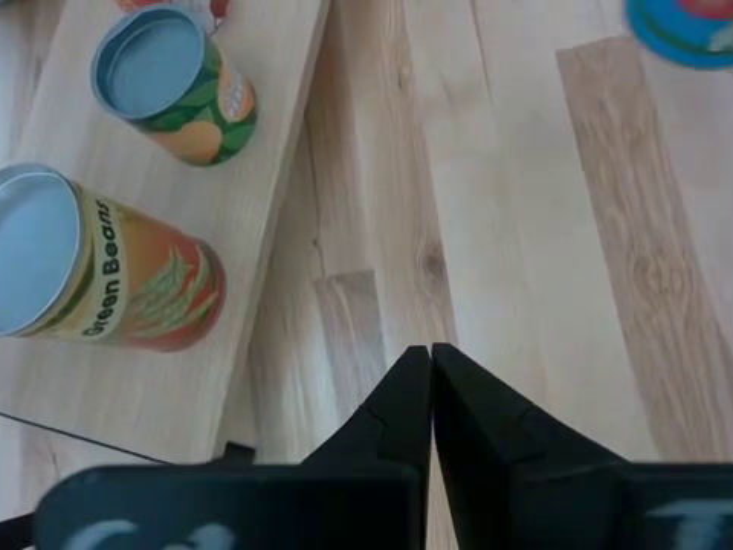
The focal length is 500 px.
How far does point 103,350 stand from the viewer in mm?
285

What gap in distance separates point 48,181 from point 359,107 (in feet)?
0.633

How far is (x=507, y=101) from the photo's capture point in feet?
0.990

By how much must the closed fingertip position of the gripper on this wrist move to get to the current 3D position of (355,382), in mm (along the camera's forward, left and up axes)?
(181, 20, -43)

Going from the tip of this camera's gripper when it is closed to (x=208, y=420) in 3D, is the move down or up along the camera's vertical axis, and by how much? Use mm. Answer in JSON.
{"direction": "down", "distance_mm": 56}

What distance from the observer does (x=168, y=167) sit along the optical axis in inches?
11.81

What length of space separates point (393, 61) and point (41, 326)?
0.833 ft

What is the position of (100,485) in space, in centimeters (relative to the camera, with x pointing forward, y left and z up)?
(3.6, 1.9, -1.5)

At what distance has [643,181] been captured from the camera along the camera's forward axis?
0.272 m

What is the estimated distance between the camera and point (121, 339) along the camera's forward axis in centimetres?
22.5

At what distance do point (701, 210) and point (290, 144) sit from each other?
23.0 centimetres

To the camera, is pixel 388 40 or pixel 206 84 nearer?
pixel 206 84

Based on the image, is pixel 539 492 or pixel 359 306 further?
pixel 359 306

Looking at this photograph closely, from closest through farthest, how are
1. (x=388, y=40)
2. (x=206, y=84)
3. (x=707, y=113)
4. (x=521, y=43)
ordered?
(x=206, y=84)
(x=707, y=113)
(x=521, y=43)
(x=388, y=40)

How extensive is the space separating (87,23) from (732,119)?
40.9 cm

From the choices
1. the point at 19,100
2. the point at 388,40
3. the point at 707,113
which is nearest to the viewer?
the point at 707,113

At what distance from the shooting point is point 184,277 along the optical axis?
23.8cm

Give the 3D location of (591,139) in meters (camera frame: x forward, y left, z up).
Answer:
(0.284, -0.131, 0.079)

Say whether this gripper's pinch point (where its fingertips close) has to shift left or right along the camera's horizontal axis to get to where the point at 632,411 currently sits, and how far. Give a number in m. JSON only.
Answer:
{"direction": "right", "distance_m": 0.125}

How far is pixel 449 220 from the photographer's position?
0.295 metres

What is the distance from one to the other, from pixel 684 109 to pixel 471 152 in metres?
0.122

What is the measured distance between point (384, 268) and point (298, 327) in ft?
0.210

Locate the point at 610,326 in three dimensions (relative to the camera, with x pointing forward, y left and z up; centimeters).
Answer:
(26.2, -13.1, -2.8)

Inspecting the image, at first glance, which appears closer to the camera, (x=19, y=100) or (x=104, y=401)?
(x=104, y=401)

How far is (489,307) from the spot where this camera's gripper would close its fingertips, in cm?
18.0

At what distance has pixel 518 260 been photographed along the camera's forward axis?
28.1 centimetres

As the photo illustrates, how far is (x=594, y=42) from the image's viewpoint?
296 mm
